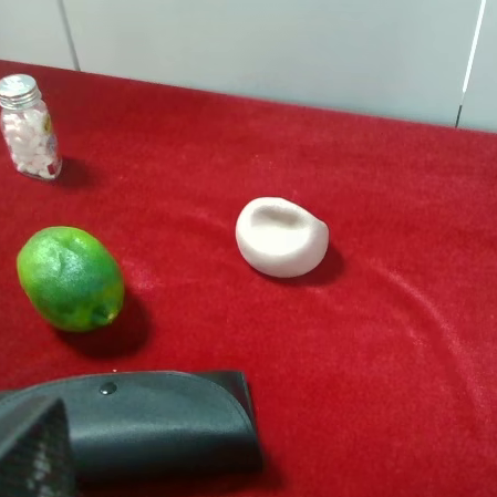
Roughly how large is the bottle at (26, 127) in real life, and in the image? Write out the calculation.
Real size ≈ 8.8 cm
Endpoints: (13, 75), (40, 178)
Apparent size = √((40 − 13)² + (178 − 75)²) = 106 px
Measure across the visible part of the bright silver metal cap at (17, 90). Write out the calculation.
Real size ≈ 3.0 cm
Endpoints: (13, 74), (22, 108)
Apparent size = √((22 − 13)² + (108 − 74)²) = 35 px
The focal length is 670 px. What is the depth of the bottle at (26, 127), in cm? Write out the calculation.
Distance = focal length × real size / apparent size = 670 × 8.8 / 106 = 55.6 cm
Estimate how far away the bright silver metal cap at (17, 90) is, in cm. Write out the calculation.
Distance = focal length × real size / apparent size = 670 × 3.0 / 35 = 57.4 cm
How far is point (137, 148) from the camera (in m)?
0.62
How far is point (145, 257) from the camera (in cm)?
52.8
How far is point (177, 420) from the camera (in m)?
0.39
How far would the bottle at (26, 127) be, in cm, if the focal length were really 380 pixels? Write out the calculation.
Distance = focal length × real size / apparent size = 380 × 8.8 / 106 = 31.5 cm
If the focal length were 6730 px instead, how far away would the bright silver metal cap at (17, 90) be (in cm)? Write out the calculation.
Distance = focal length × real size / apparent size = 6730 × 3.0 / 35 = 576.9 cm
